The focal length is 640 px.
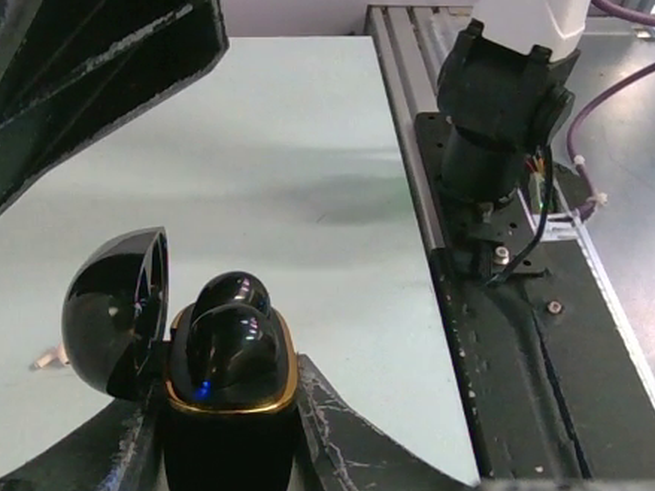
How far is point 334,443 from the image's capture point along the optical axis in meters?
0.090

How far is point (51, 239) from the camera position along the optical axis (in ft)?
1.627

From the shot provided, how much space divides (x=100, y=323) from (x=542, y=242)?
48.8cm

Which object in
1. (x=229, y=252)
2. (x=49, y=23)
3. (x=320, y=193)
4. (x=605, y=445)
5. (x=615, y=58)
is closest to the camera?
(x=49, y=23)

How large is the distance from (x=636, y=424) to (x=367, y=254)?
0.216m

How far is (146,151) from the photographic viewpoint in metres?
0.578

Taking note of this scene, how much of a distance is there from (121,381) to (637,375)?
0.442 meters

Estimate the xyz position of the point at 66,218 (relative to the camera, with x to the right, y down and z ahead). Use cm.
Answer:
(-21.7, -2.3, 51.2)

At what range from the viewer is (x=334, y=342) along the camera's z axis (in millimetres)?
459

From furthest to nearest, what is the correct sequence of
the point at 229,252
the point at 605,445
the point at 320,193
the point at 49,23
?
the point at 320,193
the point at 229,252
the point at 605,445
the point at 49,23

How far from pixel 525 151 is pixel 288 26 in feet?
1.297

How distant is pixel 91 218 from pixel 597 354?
396 mm

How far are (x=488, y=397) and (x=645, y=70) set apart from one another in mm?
419

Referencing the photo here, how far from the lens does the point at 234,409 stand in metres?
0.097

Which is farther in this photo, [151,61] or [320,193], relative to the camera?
[320,193]

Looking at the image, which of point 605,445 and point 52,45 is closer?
point 52,45

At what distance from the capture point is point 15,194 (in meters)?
0.140

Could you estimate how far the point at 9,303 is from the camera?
450mm

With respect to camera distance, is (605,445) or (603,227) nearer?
(605,445)

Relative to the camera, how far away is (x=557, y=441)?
0.421 m

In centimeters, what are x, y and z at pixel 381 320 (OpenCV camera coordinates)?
(3.8, 5.5, 47.6)

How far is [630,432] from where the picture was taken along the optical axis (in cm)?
42.9

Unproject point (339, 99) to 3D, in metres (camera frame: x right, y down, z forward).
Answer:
(0.009, -0.144, 0.656)
